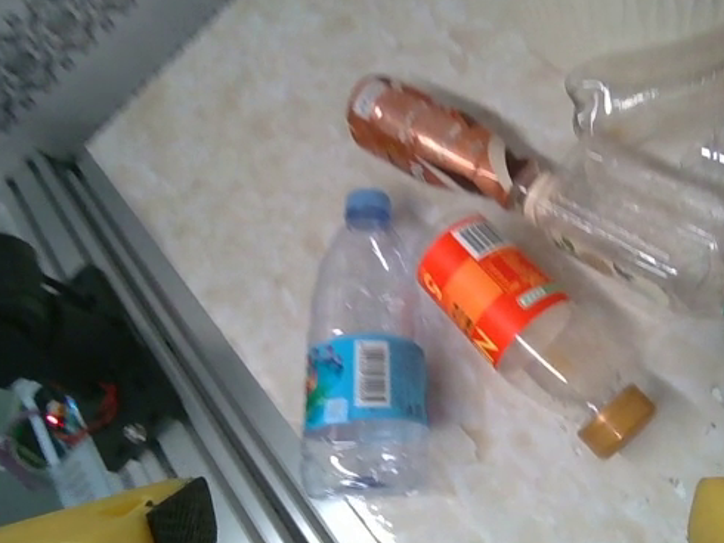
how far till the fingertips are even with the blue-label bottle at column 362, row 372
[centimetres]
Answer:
Roughly 19.5 centimetres
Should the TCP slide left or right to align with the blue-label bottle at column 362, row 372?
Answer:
Left
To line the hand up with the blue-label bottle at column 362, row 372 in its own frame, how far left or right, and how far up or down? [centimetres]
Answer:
Left 4.6 centimetres; down 10.5 centimetres
